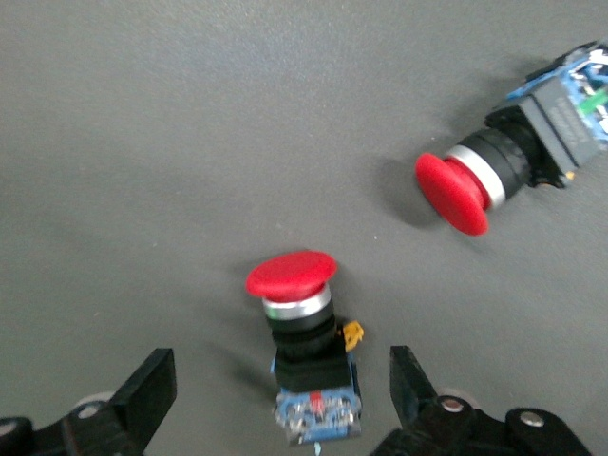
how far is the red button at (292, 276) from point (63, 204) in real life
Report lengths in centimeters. 11.9
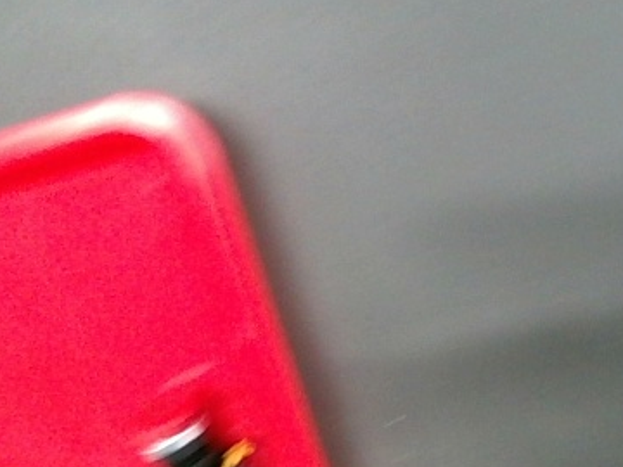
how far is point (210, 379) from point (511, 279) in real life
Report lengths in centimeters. 16.1
